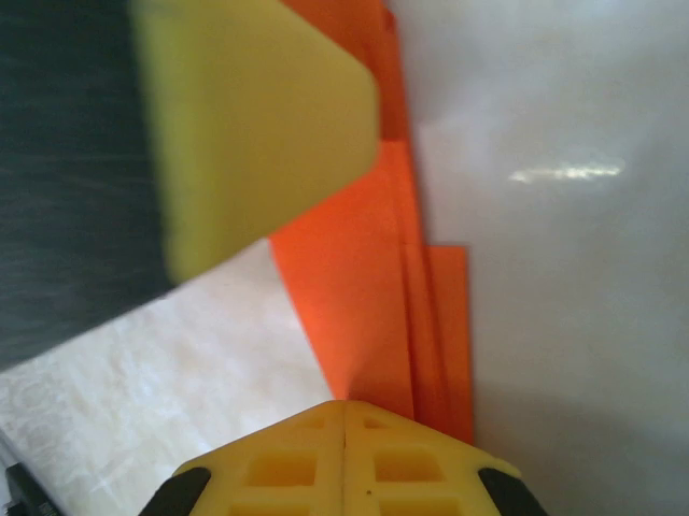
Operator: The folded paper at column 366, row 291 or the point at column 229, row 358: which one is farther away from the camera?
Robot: The point at column 229, row 358 lies farther out.
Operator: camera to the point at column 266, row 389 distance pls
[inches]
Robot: Looks like 4.7 in.
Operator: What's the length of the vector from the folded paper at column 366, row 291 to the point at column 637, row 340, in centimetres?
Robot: The distance is about 4.6 cm.
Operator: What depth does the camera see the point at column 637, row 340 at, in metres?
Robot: Roughly 0.062 m.
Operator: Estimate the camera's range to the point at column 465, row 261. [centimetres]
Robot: Approximately 7.6 cm.
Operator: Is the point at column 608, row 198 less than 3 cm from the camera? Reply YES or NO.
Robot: NO
